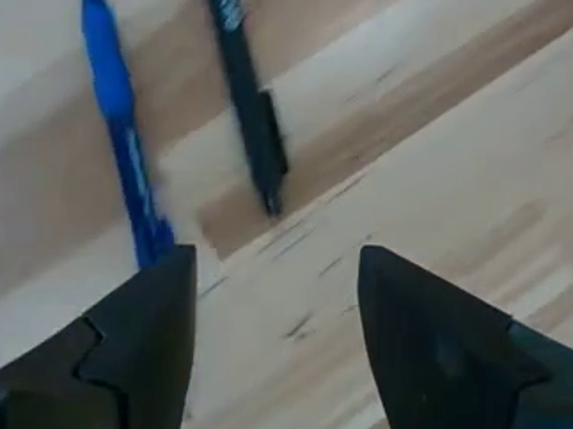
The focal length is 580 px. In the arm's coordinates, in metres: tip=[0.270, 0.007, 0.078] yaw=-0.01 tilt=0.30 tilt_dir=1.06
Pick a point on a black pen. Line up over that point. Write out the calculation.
Black pen: at (231, 46)
Spot straight below the gripper: (226, 209)
Gap right in the picture ≈ 0.001 m
Gap up in the picture ≈ 0.055 m
Picture right, in the arm's axes = (cos(yaw), sin(yaw)) = (cos(-0.01), sin(-0.01)) = (1.000, -0.010)
Picture up, in the arm's axes = (-sin(yaw), cos(yaw)) = (0.010, 1.000)
Move = gap right · picture right + gap up · picture up = 0.001 · (1.000, -0.010) + 0.055 · (0.010, 1.000) = (0.002, 0.055) m
Target = tip + move = (0.270, 0.007) + (0.002, 0.055) = (0.272, 0.062) m
Distance to move = √(0.002² + 0.055²) = 0.055 m
Lined up already (within 0.02 m)? 0.055 ≥ 0.02, so no
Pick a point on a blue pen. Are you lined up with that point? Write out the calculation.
Blue pen: at (114, 117)
Spot straight below the gripper: (226, 209)
Gap right in the picture ≈ -0.037 m
Gap up in the picture ≈ 0.032 m
Picture right, in the arm's axes = (cos(yaw), sin(yaw)) = (cos(-0.01), sin(-0.01)) = (1.000, -0.010)
Picture up, in the arm's axes = (-sin(yaw), cos(yaw)) = (0.010, 1.000)
Move = gap right · picture right + gap up · picture up = -0.037 · (1.000, -0.010) + 0.032 · (0.010, 1.000) = (-0.037, 0.032) m
Target = tip + move = (0.270, 0.007) + (-0.037, 0.032) = (0.233, 0.039) m
Distance to move = √((-0.037)² + 0.032²) = 0.049 m
Lined up (within 0.02 m)? 0.049 ≥ 0.02, so no
